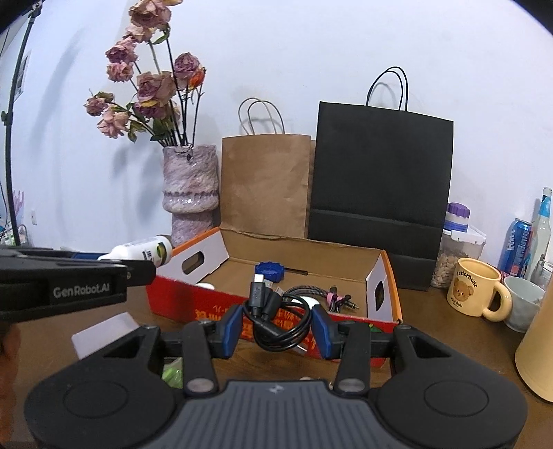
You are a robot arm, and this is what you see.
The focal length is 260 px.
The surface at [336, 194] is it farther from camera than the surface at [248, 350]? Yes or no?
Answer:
Yes
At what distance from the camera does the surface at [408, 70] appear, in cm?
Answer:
40.5 cm
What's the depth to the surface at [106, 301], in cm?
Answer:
9.8 cm
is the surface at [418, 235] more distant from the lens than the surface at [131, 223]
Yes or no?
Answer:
No
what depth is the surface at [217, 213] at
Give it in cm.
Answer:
61.6 cm
